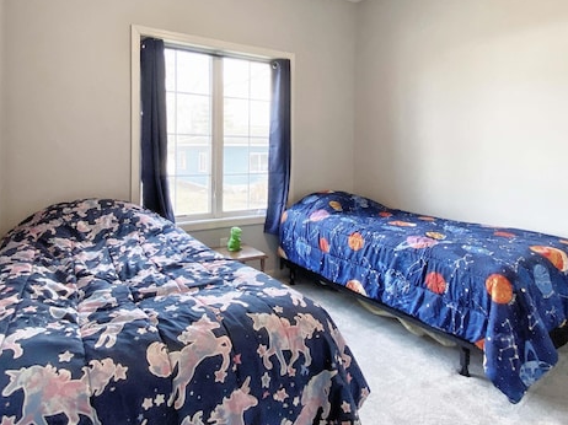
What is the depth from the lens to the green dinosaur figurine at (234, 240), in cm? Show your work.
Opposite edges: (235, 226), (234, 252)
True size across the line of sight ≈ 21.7 cm
Apparent size = √((235 − 234)² + (252 − 226)²) = 26 px
Focal length ≈ 370 px
Distance = focal length × true size ÷ apparent size = 370 × 21.7 ÷ 26 = 308.8 cm
